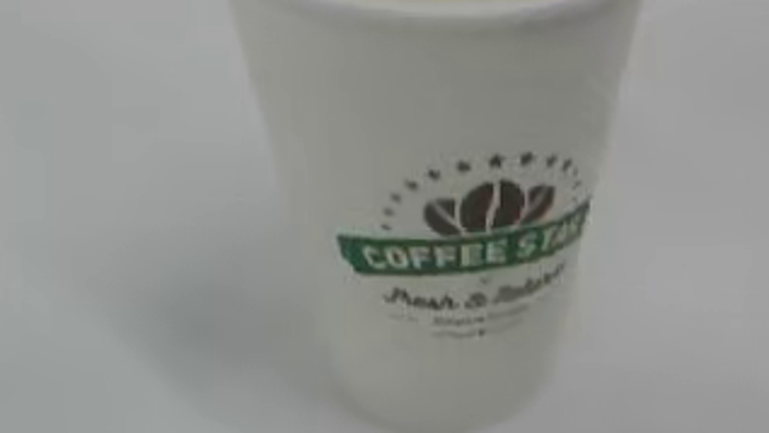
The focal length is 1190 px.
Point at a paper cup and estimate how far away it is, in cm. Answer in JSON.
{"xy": [451, 124], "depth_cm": 20.9}
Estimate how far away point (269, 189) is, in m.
0.350
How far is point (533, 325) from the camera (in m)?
0.262
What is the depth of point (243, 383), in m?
0.291
